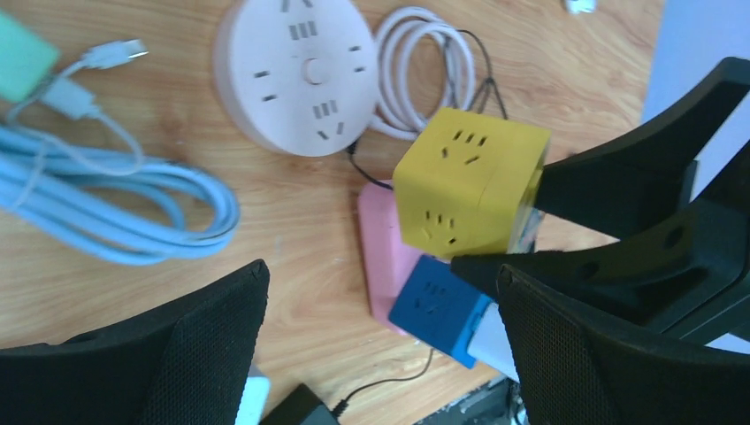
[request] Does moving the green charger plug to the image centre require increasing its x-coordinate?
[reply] yes
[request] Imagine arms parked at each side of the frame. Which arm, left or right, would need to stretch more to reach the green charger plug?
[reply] right
